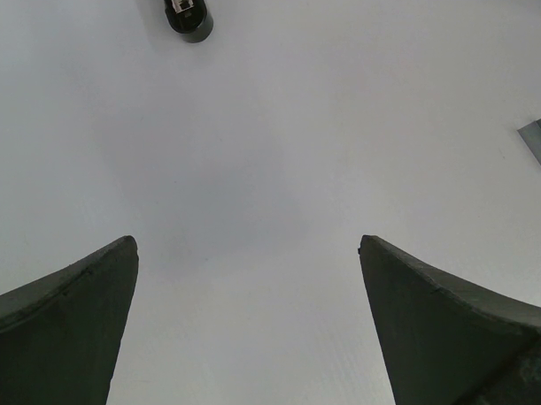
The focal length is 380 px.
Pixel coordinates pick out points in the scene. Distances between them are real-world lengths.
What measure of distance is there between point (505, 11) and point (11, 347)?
31.5cm

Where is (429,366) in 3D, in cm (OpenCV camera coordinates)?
(3.9, 4.0, 9.4)

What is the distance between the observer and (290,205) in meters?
0.259

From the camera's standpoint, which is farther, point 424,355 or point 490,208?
point 490,208

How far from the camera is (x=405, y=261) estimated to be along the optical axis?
0.112 meters

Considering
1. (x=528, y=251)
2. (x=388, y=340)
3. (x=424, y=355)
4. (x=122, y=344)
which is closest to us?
(x=424, y=355)

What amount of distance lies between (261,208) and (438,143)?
0.404ft

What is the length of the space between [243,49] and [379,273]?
0.204 metres

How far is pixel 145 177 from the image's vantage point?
0.272m

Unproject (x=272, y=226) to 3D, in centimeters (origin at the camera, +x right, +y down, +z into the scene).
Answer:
(0.1, 1.6, 25.9)

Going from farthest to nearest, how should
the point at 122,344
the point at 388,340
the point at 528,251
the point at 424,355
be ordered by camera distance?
the point at 122,344
the point at 528,251
the point at 388,340
the point at 424,355

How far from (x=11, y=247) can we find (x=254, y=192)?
0.624 ft

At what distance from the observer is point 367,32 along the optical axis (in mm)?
264

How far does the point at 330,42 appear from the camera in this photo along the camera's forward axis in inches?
10.49

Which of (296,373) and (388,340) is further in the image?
(296,373)

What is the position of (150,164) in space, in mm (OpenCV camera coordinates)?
(-87, -28, 273)

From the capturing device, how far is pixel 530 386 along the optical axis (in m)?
0.062

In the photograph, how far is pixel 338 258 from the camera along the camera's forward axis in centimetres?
25.3

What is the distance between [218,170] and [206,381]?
0.144 meters

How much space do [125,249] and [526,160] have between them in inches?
9.62

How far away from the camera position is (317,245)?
0.255m

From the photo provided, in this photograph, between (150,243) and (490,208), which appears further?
(150,243)

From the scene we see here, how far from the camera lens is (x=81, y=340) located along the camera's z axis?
0.323 feet
